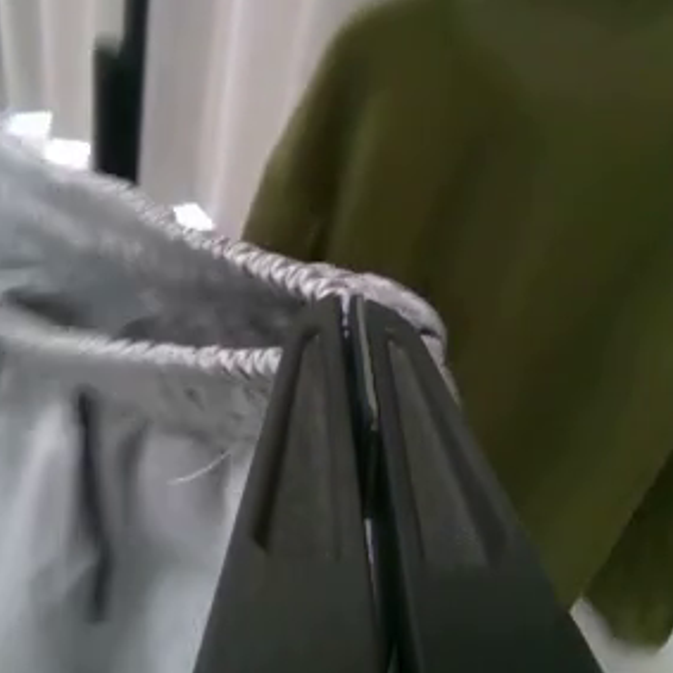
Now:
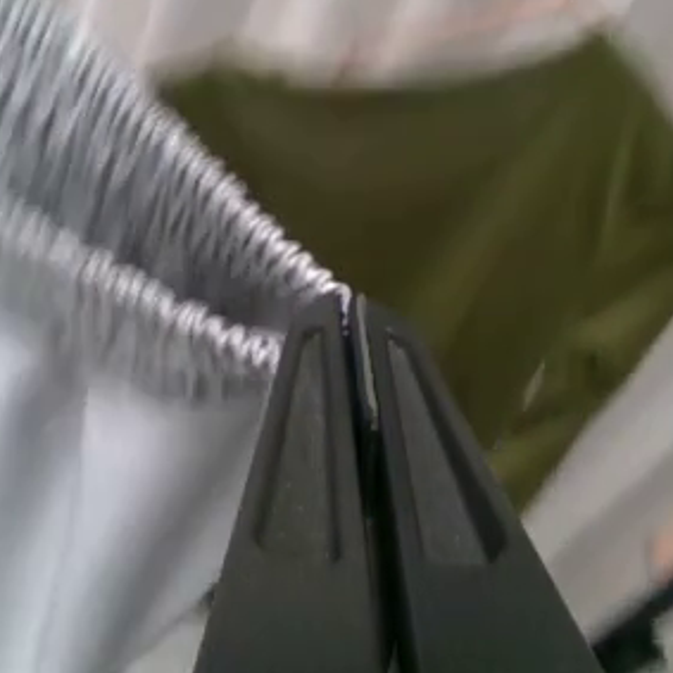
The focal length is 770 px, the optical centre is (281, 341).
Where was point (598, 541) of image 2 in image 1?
out of view
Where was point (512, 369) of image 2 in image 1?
out of view
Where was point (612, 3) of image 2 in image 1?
out of view
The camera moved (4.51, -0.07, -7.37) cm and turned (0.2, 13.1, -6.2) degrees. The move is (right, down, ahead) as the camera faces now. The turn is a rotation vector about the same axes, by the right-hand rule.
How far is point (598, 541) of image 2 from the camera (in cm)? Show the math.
In image 1: out of view, so can't triangulate
Depth by eye ~ 117.1 cm
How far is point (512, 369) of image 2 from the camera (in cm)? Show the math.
In image 1: out of view, so can't triangulate
Depth by eye ~ 57.2 cm
